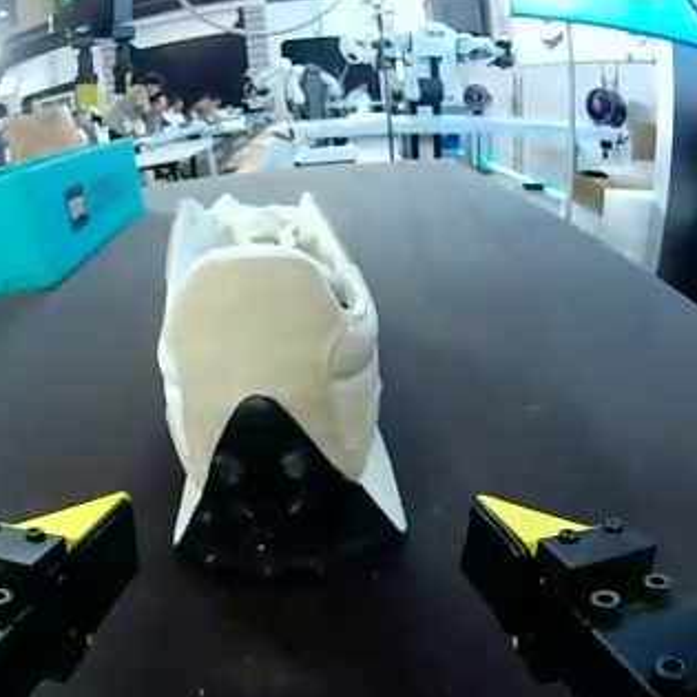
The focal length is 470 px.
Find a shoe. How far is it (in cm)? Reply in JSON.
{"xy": [268, 348], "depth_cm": 13.4}
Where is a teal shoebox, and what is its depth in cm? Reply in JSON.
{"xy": [16, 226], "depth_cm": 44.2}
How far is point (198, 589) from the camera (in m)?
0.16
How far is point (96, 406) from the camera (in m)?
0.28
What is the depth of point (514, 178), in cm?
423.1
